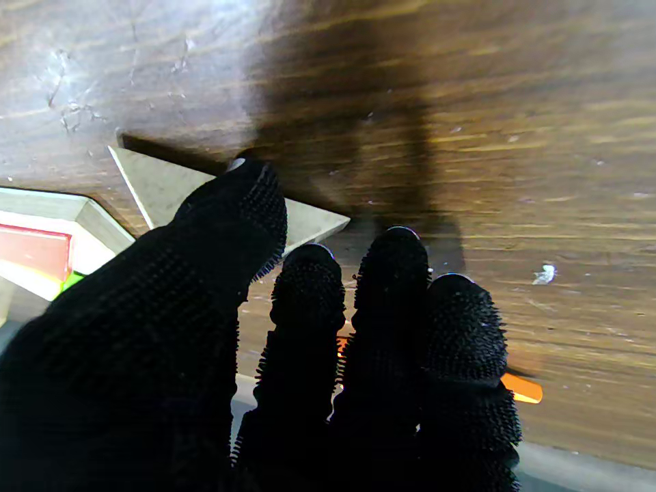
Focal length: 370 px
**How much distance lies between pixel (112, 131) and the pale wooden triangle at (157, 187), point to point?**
0.8 inches

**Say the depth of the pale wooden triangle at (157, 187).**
4.2 inches

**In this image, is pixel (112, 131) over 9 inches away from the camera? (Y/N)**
N

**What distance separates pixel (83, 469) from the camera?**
1.9 inches

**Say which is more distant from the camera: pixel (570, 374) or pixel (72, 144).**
pixel (570, 374)

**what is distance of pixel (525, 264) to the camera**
4.3 inches

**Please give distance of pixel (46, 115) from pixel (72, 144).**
0.4 inches

